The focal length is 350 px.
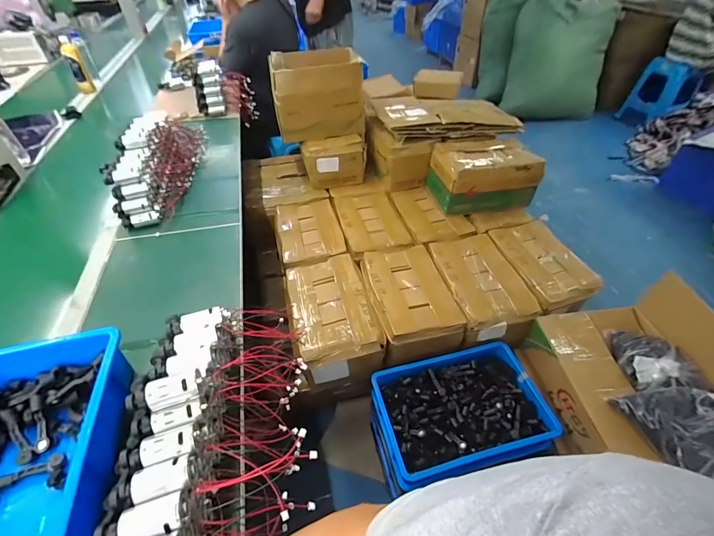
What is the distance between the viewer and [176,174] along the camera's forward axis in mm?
1050

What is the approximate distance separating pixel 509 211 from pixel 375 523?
4.202ft

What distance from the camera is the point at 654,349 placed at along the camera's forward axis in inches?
34.83

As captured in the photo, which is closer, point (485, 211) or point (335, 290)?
point (335, 290)

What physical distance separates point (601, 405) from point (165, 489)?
92.4 cm

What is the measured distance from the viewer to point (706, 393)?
2.472ft

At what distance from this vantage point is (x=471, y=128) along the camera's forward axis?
1.29 metres

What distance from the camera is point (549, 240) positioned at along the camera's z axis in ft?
4.01

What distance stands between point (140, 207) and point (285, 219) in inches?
21.97

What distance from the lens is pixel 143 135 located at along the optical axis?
36.69 inches

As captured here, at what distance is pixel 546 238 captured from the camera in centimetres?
124.7

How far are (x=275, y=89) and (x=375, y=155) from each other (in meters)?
0.47

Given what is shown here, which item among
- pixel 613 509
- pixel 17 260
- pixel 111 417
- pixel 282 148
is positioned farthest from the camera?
pixel 282 148

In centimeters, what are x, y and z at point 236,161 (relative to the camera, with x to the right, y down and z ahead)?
(-40.0, -35.1, 115.9)

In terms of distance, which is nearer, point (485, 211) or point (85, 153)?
point (485, 211)

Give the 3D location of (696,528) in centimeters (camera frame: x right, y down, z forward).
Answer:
(13.2, 10.2, 13.8)

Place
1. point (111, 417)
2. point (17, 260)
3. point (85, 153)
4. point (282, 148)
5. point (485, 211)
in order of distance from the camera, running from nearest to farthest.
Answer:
point (111, 417) < point (17, 260) < point (485, 211) < point (85, 153) < point (282, 148)

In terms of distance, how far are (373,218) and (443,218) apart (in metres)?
0.28

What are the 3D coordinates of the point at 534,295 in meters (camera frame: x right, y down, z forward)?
(0.555, 0.085, 1.098)

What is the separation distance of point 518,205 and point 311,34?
150.3 cm

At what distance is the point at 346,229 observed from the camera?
51.07 inches

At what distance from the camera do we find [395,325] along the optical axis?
0.99 meters

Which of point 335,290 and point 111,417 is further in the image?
point 335,290
